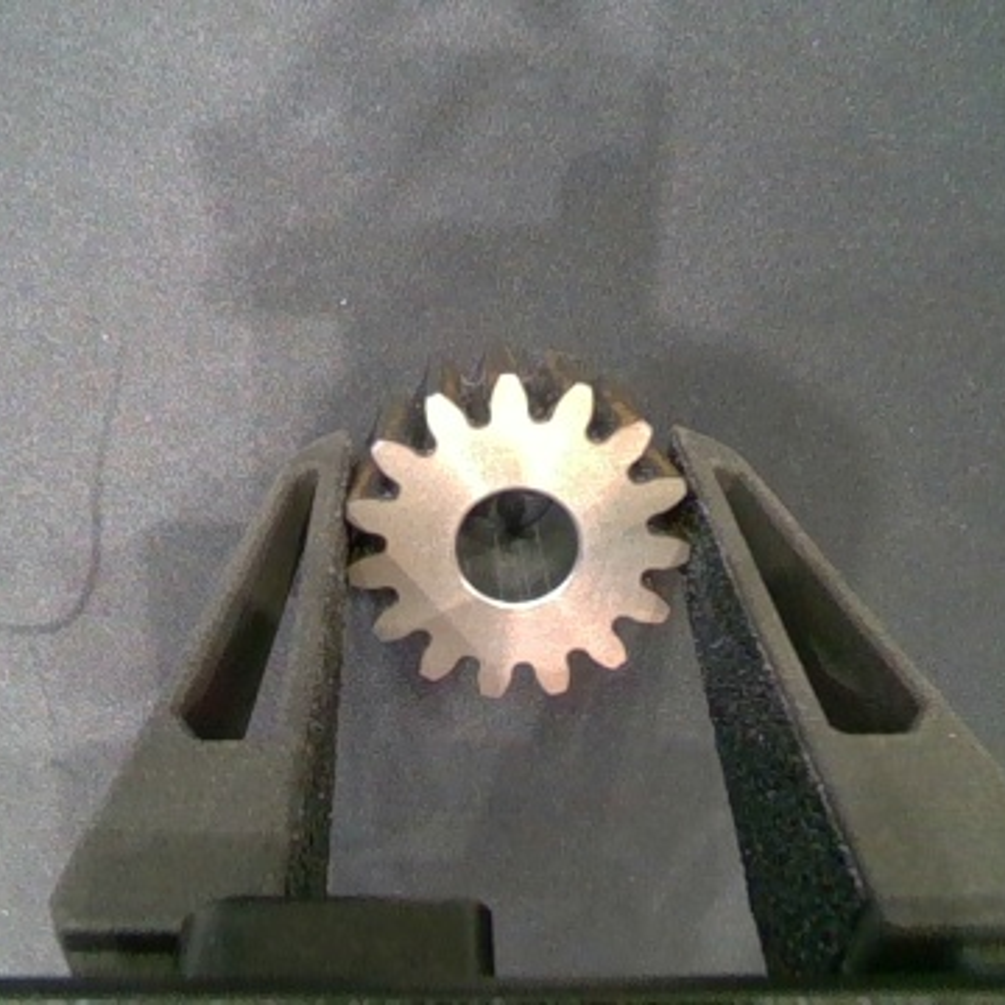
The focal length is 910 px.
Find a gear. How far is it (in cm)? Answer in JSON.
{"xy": [526, 548], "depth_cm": 11.9}
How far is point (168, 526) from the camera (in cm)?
13.7
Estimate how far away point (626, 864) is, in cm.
15.7
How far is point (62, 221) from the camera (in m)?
0.12
